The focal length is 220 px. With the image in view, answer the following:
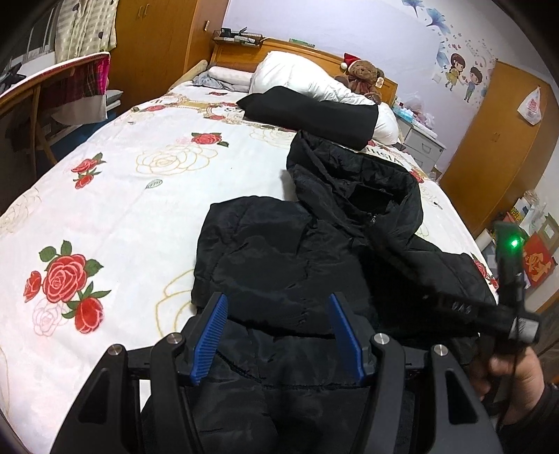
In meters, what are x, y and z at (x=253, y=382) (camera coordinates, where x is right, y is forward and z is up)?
(-0.017, 0.140, -0.111)

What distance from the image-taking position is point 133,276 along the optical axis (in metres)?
0.222

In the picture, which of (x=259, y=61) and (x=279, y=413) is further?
(x=259, y=61)

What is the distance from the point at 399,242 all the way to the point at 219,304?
337 millimetres

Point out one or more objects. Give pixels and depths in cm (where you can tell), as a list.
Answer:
- rose-patterned bed sheet (122, 210): 29.2 cm
- black hooded jacket (314, 251): 25.1 cm
- wardrobe (500, 140)
- teddy bear (363, 73): 104.4 cm
- wooden desk (35, 87)
- folded black garment (314, 112): 70.4 cm

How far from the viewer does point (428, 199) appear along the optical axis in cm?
67.3

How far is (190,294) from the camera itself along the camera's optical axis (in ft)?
0.699

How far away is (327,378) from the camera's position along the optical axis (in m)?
0.157

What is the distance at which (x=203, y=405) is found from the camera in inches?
4.32

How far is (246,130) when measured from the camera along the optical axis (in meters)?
0.630

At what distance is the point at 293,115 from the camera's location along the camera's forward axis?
0.699 meters

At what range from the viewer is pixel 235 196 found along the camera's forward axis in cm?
37.7

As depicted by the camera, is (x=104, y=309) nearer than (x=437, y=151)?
Yes

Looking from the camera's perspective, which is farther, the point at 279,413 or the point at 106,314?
the point at 106,314

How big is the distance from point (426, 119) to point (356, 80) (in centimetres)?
73.7

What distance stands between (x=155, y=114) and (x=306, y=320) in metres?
0.858

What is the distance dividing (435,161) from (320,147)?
1.474 m

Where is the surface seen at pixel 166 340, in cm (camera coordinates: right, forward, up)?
(-4.4, 7.2, -4.0)
